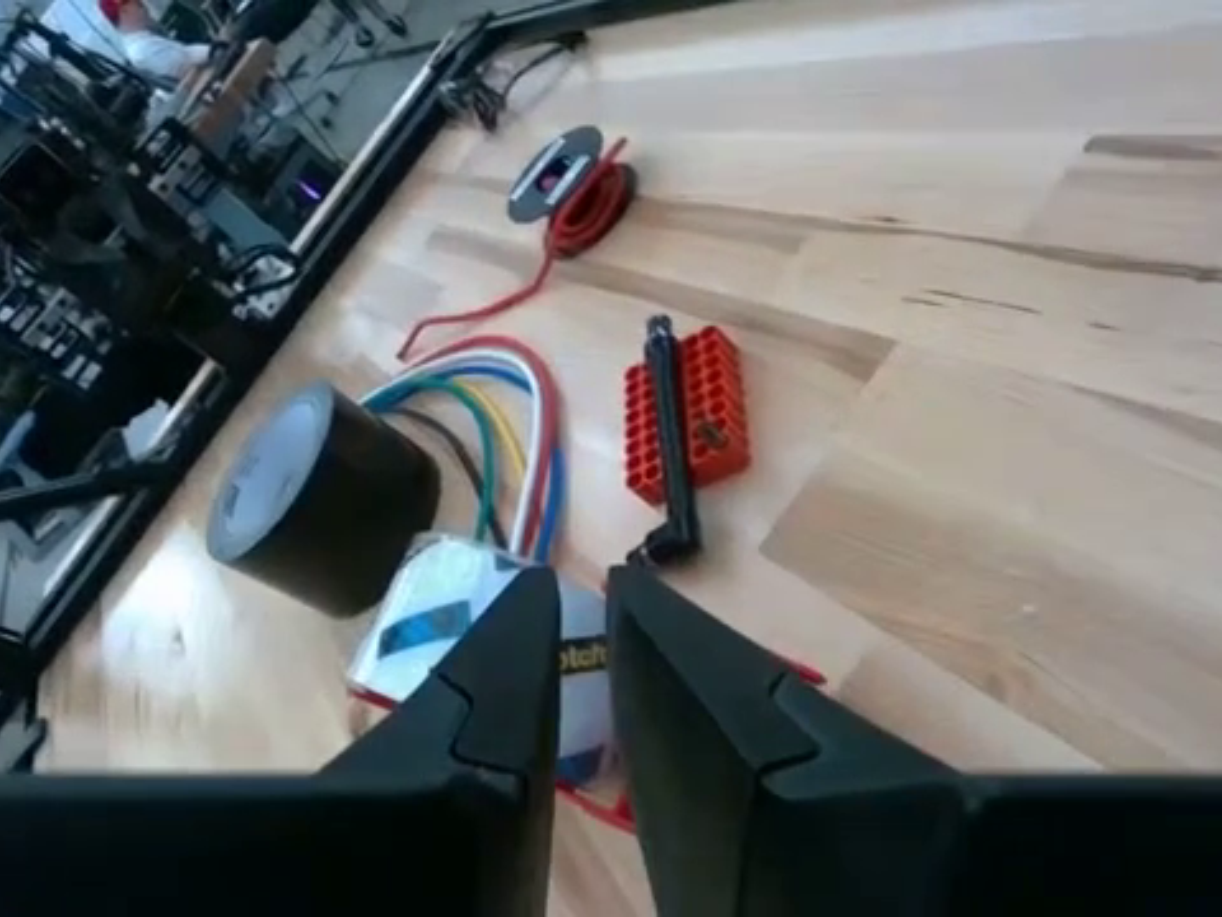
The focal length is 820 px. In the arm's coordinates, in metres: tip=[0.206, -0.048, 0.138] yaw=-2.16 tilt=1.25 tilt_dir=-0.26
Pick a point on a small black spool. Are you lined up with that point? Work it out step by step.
Small black spool: pixel (329, 497)
Spot straight below the gripper: (999, 851)
Error right in the image ≈ -0.210 m
Error up in the image ≈ 0.186 m
Image right, in the arm's axes = (cos(yaw), sin(yaw)) = (cos(-2.16), sin(-2.16)) = (-0.556, -0.831)
Image up, in the arm's axes = (-sin(yaw), cos(yaw)) = (0.831, -0.556)
Move = error right × image right + error up × image up = -0.210 × (-0.556, -0.831) + 0.186 × (0.831, -0.556) = (0.271, 0.071) m
New position = tip + move = (0.206, -0.048) + (0.271, 0.071) = (0.477, 0.023) m
Length of the move = √(0.271² + 0.071²) = 0.280 m
Lined up (within 0.02 m)? 0.280 ≥ 0.02, so no
